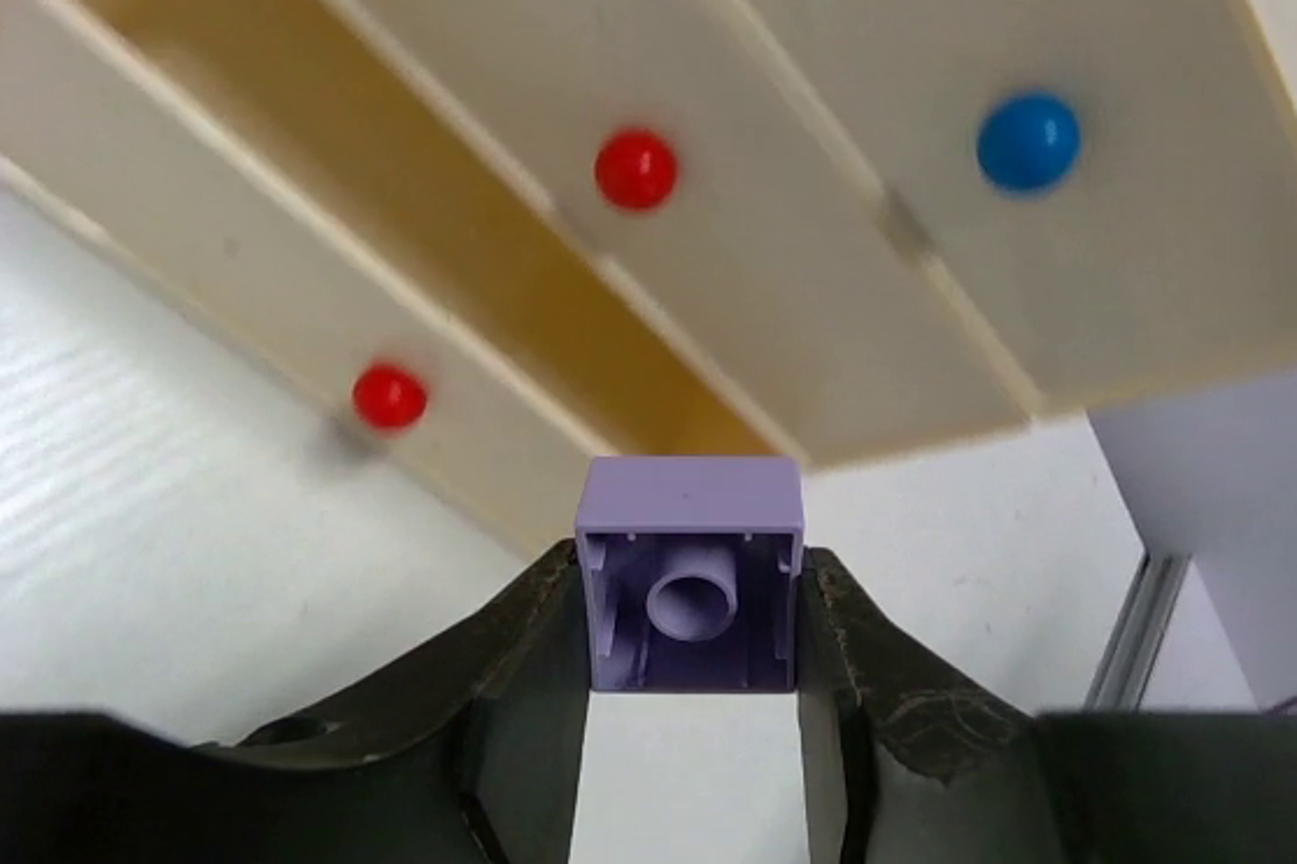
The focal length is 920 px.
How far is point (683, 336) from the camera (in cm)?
26.9
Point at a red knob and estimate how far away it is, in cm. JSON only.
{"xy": [639, 161], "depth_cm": 21.2}
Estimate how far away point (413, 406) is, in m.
0.25
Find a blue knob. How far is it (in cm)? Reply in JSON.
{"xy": [1032, 133], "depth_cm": 17.5}
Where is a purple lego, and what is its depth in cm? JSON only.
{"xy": [690, 541], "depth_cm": 13.3}
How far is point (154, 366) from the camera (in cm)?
24.0
